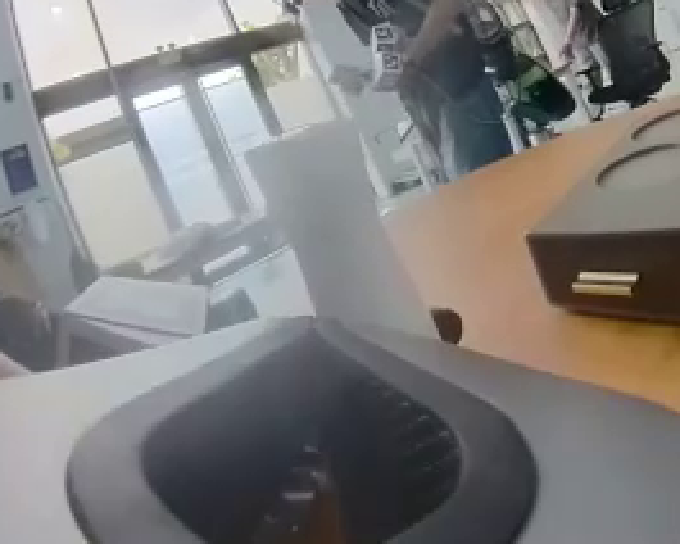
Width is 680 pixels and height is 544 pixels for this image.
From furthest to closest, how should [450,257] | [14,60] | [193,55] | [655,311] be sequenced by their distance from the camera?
[193,55]
[14,60]
[450,257]
[655,311]

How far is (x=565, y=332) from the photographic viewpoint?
36.7 cm

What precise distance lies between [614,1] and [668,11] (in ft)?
22.155

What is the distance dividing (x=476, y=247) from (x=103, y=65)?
6251 millimetres

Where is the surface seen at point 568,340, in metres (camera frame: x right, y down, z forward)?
(0.209, 0.074, 0.356)

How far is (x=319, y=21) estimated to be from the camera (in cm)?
595.9

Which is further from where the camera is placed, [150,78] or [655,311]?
[150,78]

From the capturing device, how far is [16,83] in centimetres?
388.9

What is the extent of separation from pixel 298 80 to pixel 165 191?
3.061 meters

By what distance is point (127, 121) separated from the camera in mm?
4988

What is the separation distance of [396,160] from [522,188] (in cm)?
597.0

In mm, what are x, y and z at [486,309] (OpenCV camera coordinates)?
(168, 49, 461)

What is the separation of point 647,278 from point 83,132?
6209 mm

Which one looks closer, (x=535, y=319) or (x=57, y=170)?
(x=535, y=319)

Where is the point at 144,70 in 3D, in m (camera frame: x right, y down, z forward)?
(-3.080, -2.928, 4.983)

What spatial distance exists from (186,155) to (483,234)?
5763 millimetres

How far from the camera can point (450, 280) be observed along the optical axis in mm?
561

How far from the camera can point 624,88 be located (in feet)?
9.783

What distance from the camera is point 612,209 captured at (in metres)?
0.338

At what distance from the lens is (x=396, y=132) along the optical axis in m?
6.390

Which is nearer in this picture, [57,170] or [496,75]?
[496,75]

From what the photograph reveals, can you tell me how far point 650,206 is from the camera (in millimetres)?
300

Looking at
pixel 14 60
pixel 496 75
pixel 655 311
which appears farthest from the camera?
pixel 14 60
